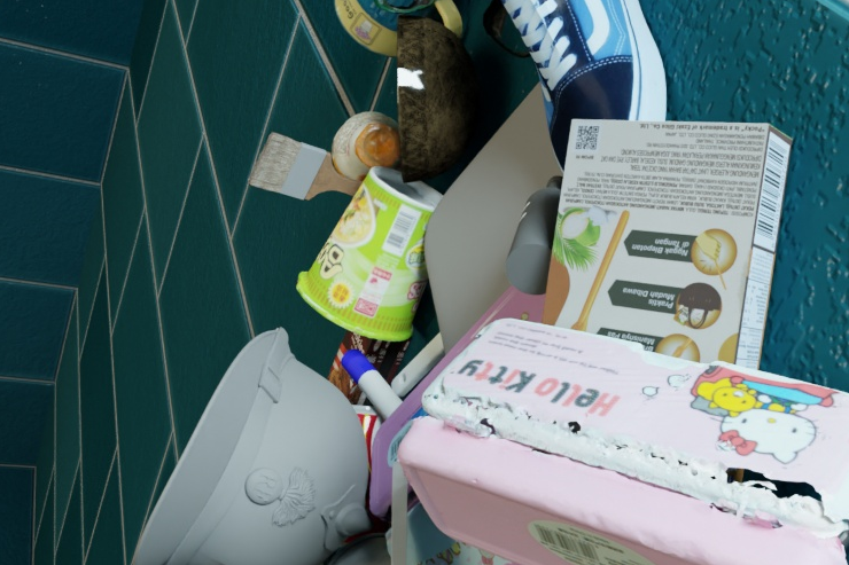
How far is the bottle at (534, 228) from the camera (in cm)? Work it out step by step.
Edges: (553, 176), (534, 295)
Real size ≈ 6.7 cm
Apparent size = √((553 - 534)² + (295 - 176)²) = 121 px
Focal length ≈ 1050 px
Depth = focal length × real size / apparent size = 1050 × 6.7 / 121 = 58.1 cm
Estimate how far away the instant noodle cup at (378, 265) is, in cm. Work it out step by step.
Edges: (418, 181), (351, 332)
Real size ≈ 12.7 cm
Apparent size = √((418 - 351)² + (332 - 181)²) = 165 px
Depth = focal length × real size / apparent size = 1050 × 12.7 / 165 = 80.8 cm
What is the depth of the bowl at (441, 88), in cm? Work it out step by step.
Edges: (429, 17), (429, 179)
Real size ≈ 11.9 cm
Apparent size = 179 - 17 = 162 px
Depth = focal length × real size / apparent size = 1050 × 11.9 / 162 = 77.1 cm
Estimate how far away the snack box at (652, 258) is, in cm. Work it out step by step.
Edges: (707, 123), (673, 357)
Real size ≈ 11.3 cm
Apparent size = √((707 - 673)² + (357 - 123)²) = 236 px
Depth = focal length × real size / apparent size = 1050 × 11.3 / 236 = 50.3 cm
